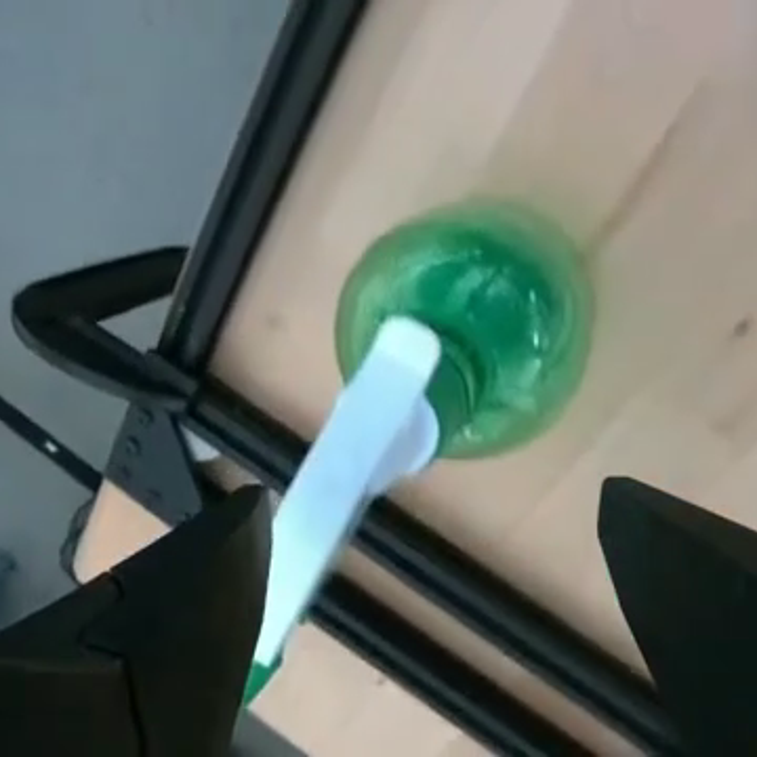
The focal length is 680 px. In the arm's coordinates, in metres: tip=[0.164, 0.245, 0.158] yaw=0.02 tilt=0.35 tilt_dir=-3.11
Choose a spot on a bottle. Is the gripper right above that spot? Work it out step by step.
Bottle: at (478, 335)
Where the gripper would land: (525, 331)
Error right in the image ≈ -0.012 m
Error up in the image ≈ 0.001 m
Image right, in the arm's axes = (cos(yaw), sin(yaw)) = (cos(0.02), sin(0.02)) = (1.000, 0.020)
Image up, in the arm's axes = (-sin(yaw), cos(yaw)) = (-0.020, 1.000)
Move = error right · image right + error up · image up = -0.012 · (1.000, 0.020) + 0.001 · (-0.020, 1.000) = (-0.012, 0.001) m
Goal = tip + move = (0.164, 0.245) + (-0.012, 0.001) = (0.152, 0.246) m
Length of the move = √((-0.012)² + 0.001²) = 0.012 m
Lined up (within 0.02 m)? 0.012 < 0.02, so yes
